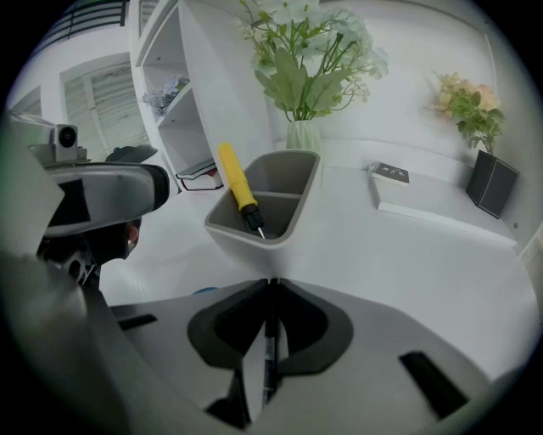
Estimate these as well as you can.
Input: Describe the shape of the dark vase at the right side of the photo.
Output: It is a boxy, angular vase with flat sides.
Input: Please tell me the depth of the surface at 364,238 as seen from the camera.
Output: 0.139 m
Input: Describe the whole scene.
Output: Black gripper fingers point toward a white surface, where a grey divided container holds a yellow-handled tool with a black collar. Behind it are two flower arrangements, one in a pale vase and one in a dark vase, near white shelves. Other mechanical equipment is visible on the left.
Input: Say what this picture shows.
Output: A wrist or gripper camera looks over a white surface with a grey two-compartment container holding a yellow-and-black tool, with flowers in vases behind it.
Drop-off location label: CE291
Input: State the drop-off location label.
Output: The drop-off location label is CE291.
